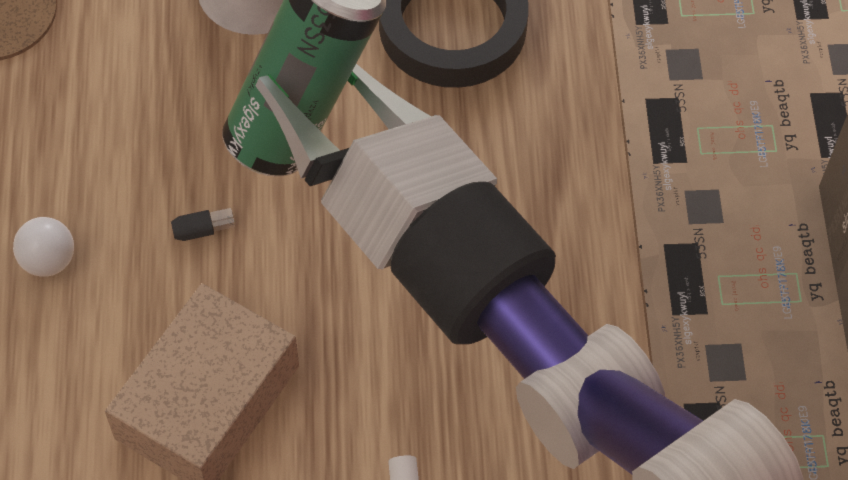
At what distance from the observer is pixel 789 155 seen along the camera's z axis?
2078 mm

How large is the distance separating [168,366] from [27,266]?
132 mm

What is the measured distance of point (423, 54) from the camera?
1292mm

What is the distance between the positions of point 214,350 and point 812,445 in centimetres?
93.7

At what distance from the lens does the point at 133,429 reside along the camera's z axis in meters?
1.13

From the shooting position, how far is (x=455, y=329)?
97.8cm

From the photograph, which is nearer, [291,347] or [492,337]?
[492,337]

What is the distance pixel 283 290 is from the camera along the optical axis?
48.34 inches

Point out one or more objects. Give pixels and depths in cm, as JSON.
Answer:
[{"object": "box", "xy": [203, 387], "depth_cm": 114.2}, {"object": "ball", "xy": [43, 246], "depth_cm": 119.9}]

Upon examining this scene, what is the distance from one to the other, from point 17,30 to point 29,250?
0.667ft

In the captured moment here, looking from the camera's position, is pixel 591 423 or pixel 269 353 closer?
pixel 591 423

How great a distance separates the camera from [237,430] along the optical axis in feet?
3.76

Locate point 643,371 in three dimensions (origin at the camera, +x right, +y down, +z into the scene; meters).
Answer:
(0.114, 0.069, 0.952)

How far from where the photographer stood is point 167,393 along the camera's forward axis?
1.14 metres

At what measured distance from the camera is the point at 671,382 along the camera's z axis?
6.365 feet

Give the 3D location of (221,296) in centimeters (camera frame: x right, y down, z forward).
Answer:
(-13.0, 3.6, 117.2)

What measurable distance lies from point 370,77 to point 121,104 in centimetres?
28.8

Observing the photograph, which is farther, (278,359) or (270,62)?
(278,359)
